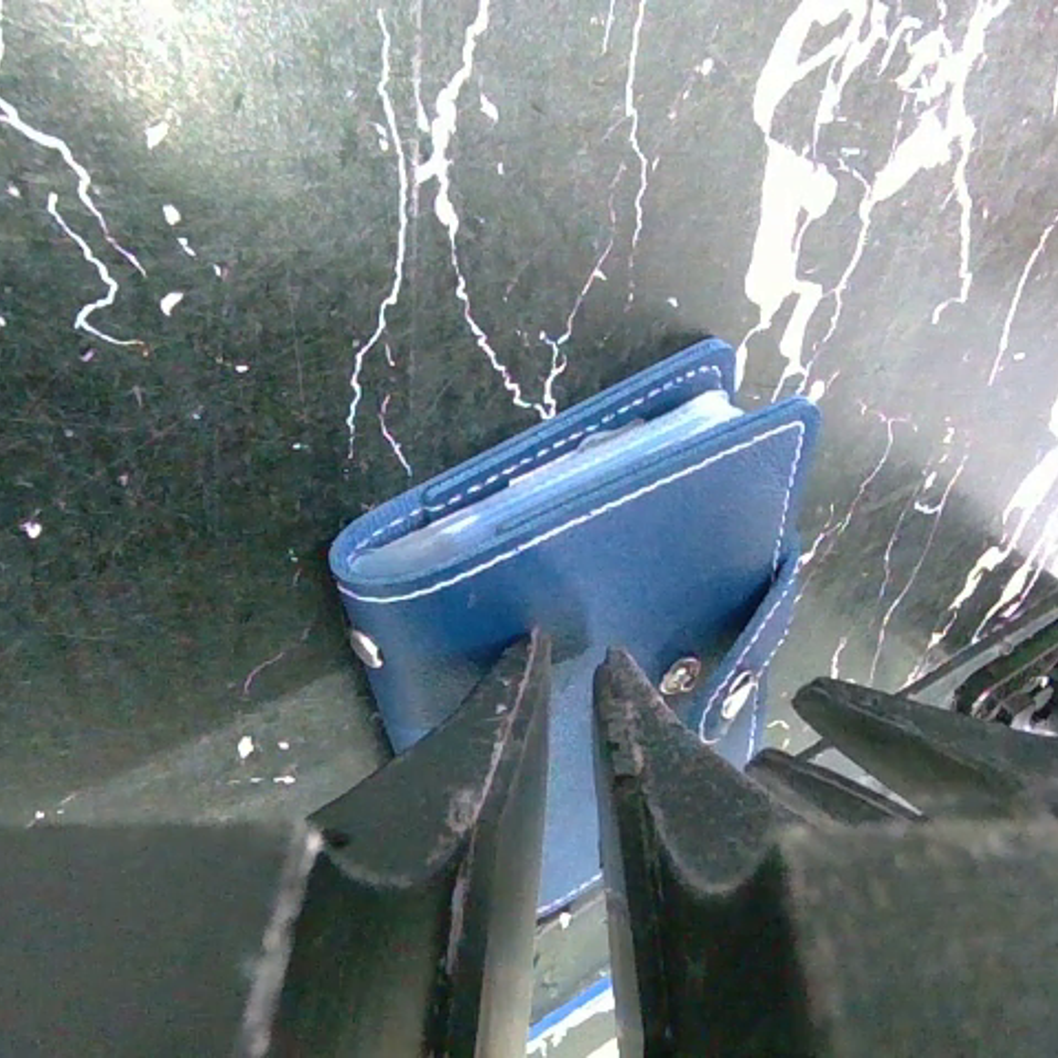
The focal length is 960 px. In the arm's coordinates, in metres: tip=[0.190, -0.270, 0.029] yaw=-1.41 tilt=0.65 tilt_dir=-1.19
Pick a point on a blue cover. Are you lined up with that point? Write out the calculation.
Blue cover: pixel (651, 567)
Spot straight below the gripper: (561, 650)
Offset right in the image ≈ 0.017 m
Offset up in the image ≈ 0.009 m
Image right, in the arm's axes = (cos(yaw), sin(yaw)) = (cos(-1.41), sin(-1.41)) = (0.160, -0.987)
Image up, in the arm's axes = (-sin(yaw), cos(yaw)) = (0.987, 0.160)
Move = offset right × image right + offset up × image up = 0.017 × (0.160, -0.987) + 0.009 × (0.987, 0.160) = (0.012, -0.015) m
Target = tip + move = (0.190, -0.270) + (0.012, -0.015) = (0.202, -0.285) m
Distance to move = √(0.012² + (-0.015)²) = 0.019 m
Lined up (within 0.02 m)? 0.019 < 0.02, so yes
